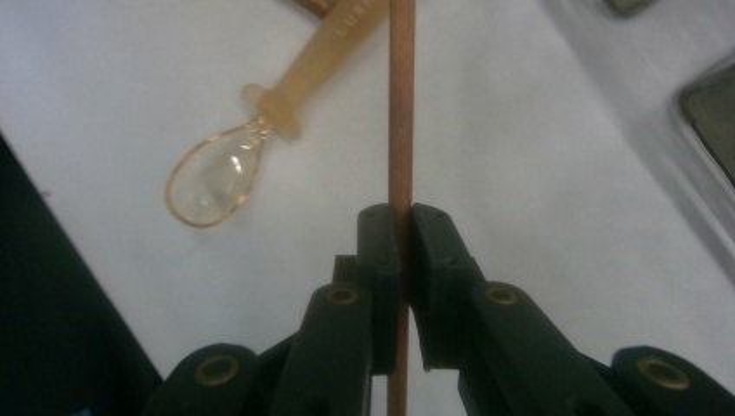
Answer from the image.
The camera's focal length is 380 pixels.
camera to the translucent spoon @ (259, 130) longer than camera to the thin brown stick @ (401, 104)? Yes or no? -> Yes.
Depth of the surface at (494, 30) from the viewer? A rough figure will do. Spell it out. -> One hundred sixty-two millimetres.
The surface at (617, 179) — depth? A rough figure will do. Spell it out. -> One hundred sixty millimetres.
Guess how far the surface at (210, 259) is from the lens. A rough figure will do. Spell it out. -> One hundred fifty-four millimetres.
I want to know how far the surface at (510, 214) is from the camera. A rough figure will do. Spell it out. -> One hundred fifty-eight millimetres.
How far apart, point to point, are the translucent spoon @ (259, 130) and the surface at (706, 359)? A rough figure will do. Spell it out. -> Two hundred nine millimetres.
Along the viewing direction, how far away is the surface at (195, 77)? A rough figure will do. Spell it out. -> One hundred fifty-eight millimetres.
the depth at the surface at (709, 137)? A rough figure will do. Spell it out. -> One hundred fifty-four millimetres.
